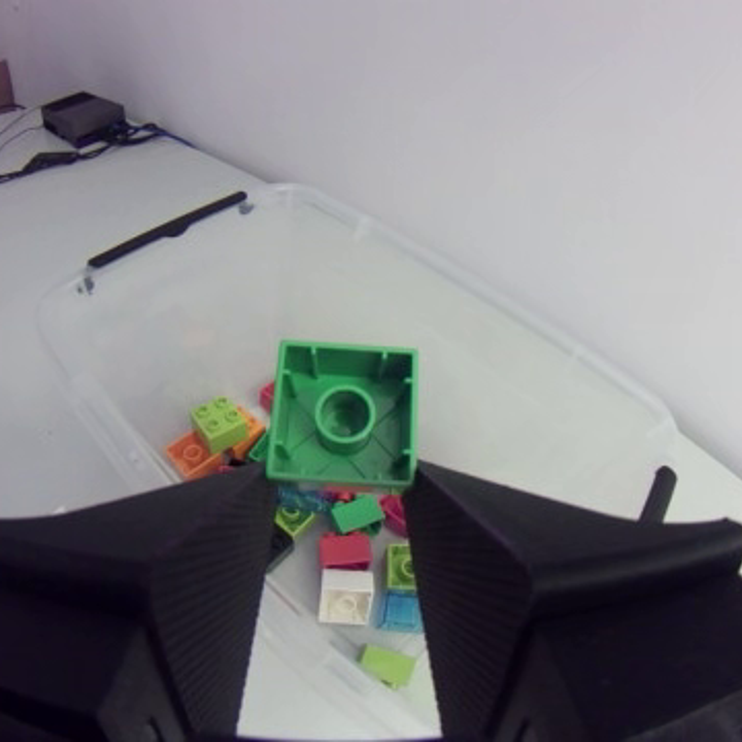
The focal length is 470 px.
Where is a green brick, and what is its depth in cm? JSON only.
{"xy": [347, 413], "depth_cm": 10.6}
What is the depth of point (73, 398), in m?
0.174
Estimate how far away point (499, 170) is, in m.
0.427
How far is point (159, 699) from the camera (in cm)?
3.8
